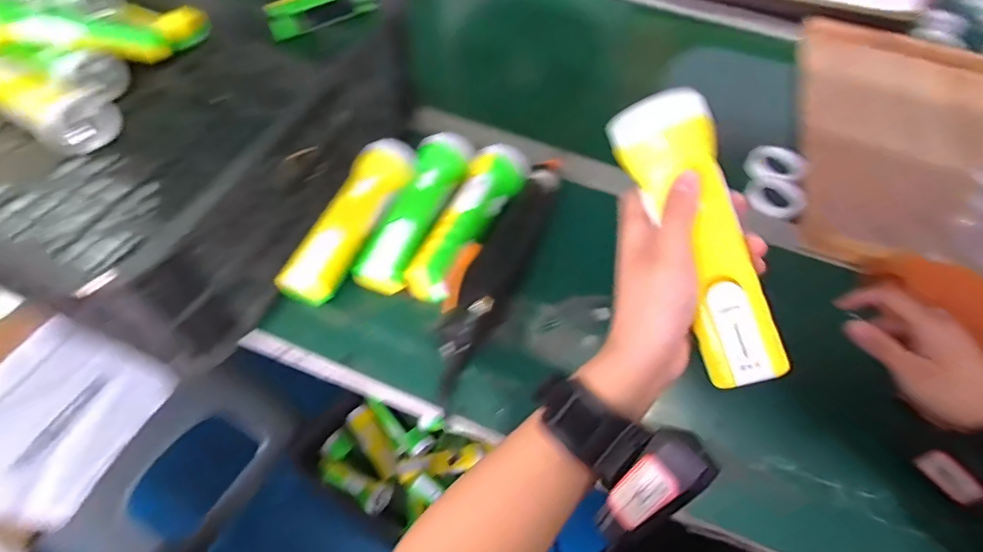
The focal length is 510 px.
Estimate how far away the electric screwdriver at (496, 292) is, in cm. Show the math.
Edges: (558, 162), (440, 396)
Real size across the line of sight ≈ 24.8 cm
Apparent size = √((558 − 440)² + (396 − 162)²) = 262 px
Depth = focal length × real size ÷ apparent size = 510 × 24.8 ÷ 262 = 48.3 cm
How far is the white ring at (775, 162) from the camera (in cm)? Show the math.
Edges: (744, 162), (805, 166)
Real size across the line of sight ≈ 7.6 cm
Apparent size = √((805 − 744)² + (166 − 162)²) = 61 px
Depth = focal length × real size ÷ apparent size = 510 × 7.6 ÷ 61 = 63.5 cm
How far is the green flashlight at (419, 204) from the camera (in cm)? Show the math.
Edges: (457, 134), (371, 291)
Real size across the line of sight ≈ 17.3 cm
Apparent size = √((457 − 371)² + (291 − 134)²) = 179 px
Depth = focal length × real size ÷ apparent size = 510 × 17.3 ÷ 179 = 49.3 cm
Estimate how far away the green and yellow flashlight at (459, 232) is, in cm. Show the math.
Edges: (515, 148), (415, 298)
Real size across the line of sight ≈ 17.3 cm
Apparent size = √((515 − 415)² + (298 − 148)²) = 180 px
Depth = focal length × real size ÷ apparent size = 510 × 17.3 ÷ 180 = 49.0 cm
